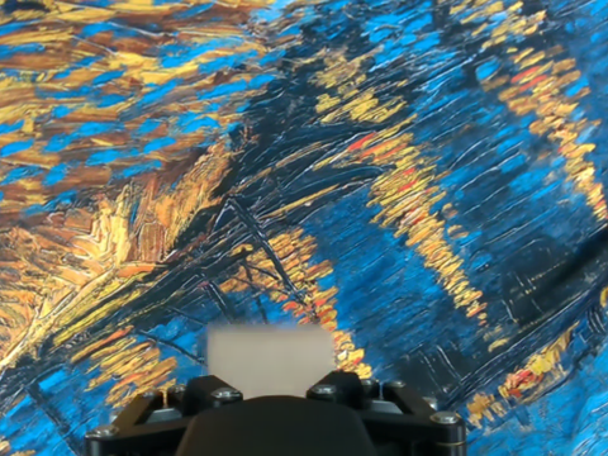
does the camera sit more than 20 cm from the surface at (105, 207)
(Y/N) Y.
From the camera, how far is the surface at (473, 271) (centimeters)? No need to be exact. ~48 cm.
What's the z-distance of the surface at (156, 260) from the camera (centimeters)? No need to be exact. ~42 cm.
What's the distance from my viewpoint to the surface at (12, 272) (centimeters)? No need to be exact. ~40 cm.
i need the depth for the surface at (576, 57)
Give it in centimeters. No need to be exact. ~48 cm.
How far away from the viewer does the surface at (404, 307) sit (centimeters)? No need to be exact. ~47 cm.
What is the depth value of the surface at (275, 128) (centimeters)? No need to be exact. ~43 cm.
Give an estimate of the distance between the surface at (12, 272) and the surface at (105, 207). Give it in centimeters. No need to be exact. ~8 cm.
